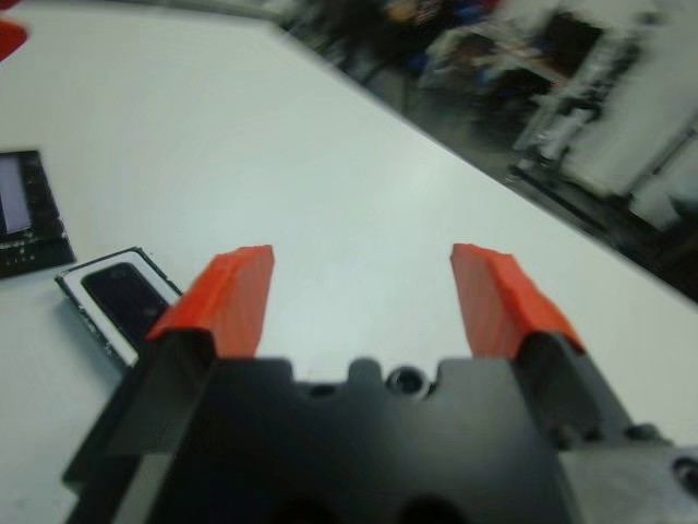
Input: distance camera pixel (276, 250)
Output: 0.289 m.
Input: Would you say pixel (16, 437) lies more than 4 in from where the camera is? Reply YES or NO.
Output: YES.
